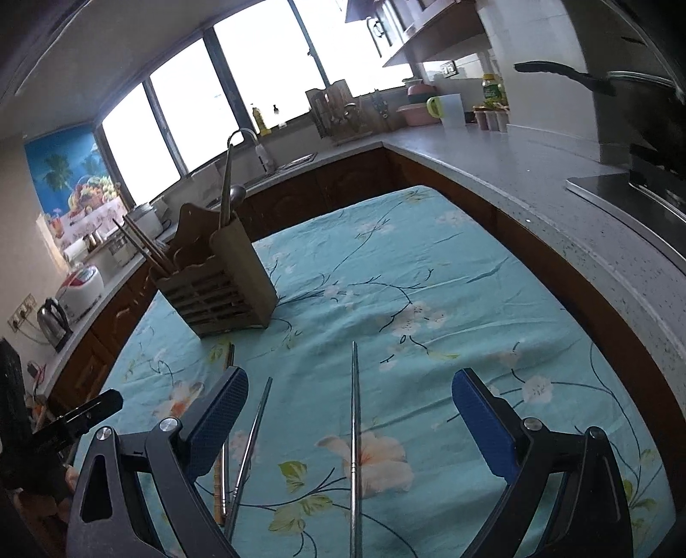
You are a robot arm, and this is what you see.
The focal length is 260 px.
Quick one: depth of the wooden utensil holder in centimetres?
29.8 centimeters
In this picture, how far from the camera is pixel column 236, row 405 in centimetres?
9.6 centimeters
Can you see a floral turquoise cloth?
yes
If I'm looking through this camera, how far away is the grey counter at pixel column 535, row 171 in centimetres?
32.5 centimeters
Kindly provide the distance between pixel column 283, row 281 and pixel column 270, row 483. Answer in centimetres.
30.1 centimeters
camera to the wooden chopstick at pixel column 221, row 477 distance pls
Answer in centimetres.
17.6 centimeters
